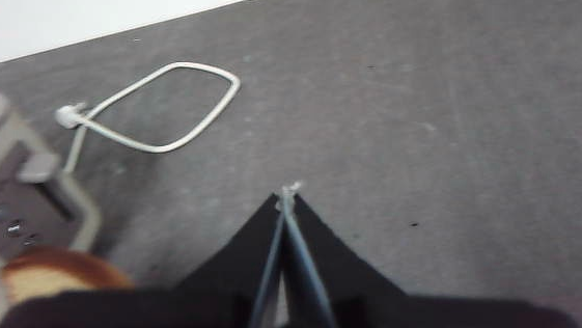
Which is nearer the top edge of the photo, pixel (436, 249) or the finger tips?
the finger tips

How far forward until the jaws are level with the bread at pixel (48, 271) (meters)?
0.126 meters

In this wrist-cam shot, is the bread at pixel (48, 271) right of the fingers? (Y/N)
N

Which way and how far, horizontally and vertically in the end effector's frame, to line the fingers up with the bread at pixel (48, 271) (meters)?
0.154 meters to the left, then 0.130 meters down

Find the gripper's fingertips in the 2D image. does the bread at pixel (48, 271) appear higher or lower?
lower

